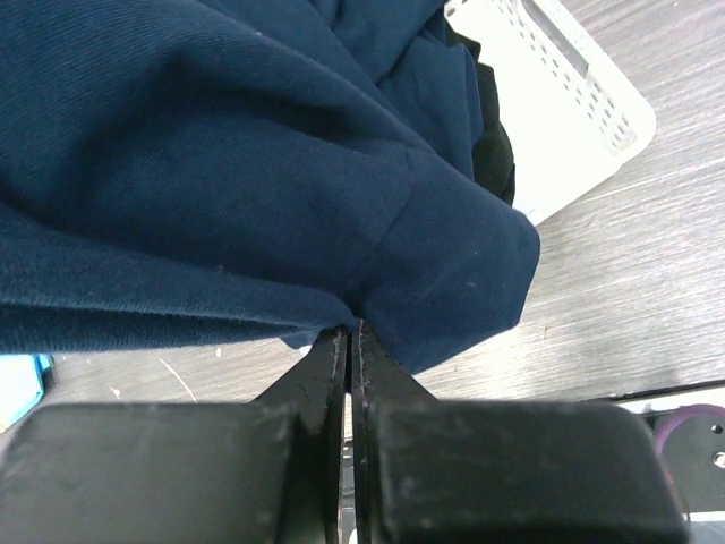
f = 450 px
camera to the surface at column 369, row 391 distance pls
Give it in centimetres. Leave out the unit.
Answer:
9
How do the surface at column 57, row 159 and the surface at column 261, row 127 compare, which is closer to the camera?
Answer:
surface at column 57, row 159
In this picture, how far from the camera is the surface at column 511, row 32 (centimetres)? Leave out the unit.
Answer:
37
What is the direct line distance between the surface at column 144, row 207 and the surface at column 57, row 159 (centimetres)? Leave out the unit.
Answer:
2
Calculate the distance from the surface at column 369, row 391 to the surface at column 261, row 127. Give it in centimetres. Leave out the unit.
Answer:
8
